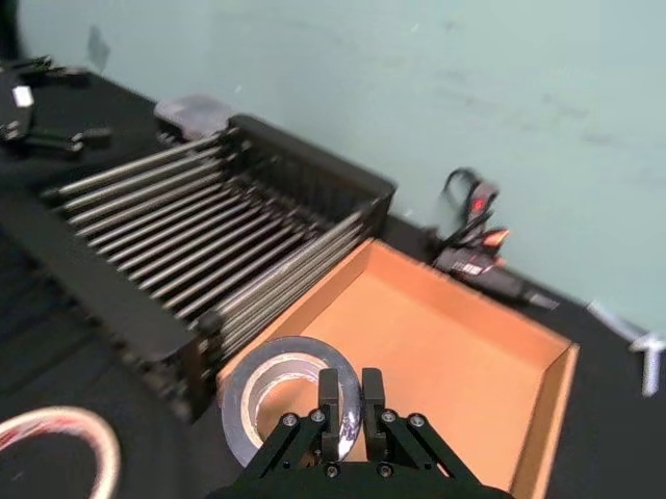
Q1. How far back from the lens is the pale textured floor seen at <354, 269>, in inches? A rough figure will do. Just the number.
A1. not in view

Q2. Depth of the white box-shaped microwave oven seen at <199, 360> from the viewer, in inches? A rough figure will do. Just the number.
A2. can't see any white box-shaped microwave oven

Q3. Tell me how far it is between the white tape seen at <73, 417> and the spot at pixel <198, 340>. Use inches. A rough figure will do. Just the number.
A3. 4

Q4. Say whether the brown box seen at <437, 344> is located less than 7 inches from the camera that shot this.
A4. no

